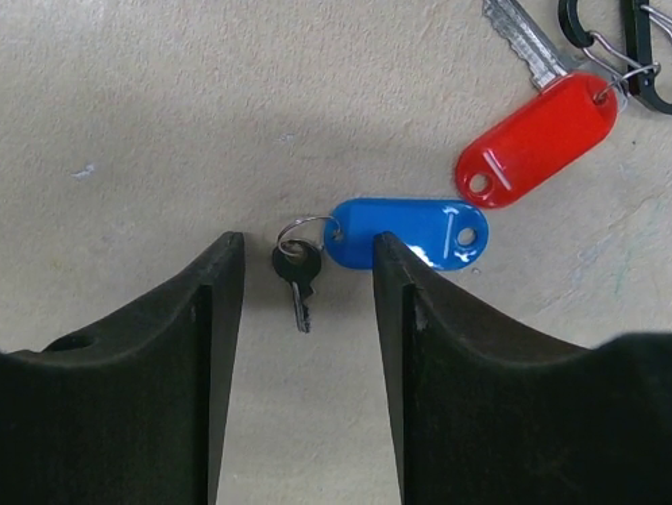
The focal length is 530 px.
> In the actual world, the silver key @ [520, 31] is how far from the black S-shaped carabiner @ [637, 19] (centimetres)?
Around 3.0 centimetres.
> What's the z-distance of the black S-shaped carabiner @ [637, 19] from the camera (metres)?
Around 0.136 metres.
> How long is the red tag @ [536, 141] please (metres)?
Around 0.048 metres.
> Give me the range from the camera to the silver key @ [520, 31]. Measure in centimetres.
Around 14.0 centimetres.
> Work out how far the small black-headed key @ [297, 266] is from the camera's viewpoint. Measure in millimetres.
Around 155 millimetres.
